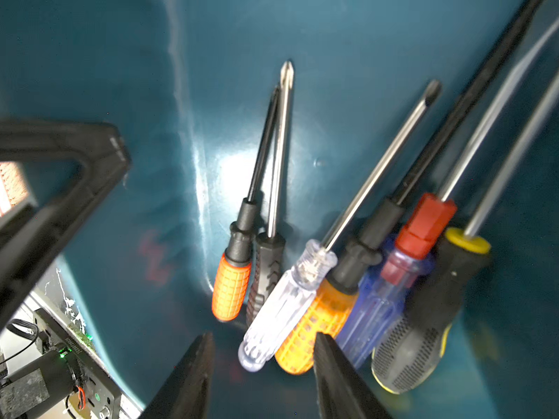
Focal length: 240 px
* **forward gap from the gripper tips along the gripper's axis to the amber-handled screwdriver at (323,316) (inches):** 0.6
* **the amber-handled screwdriver at (323,316) left or right of hand:** right
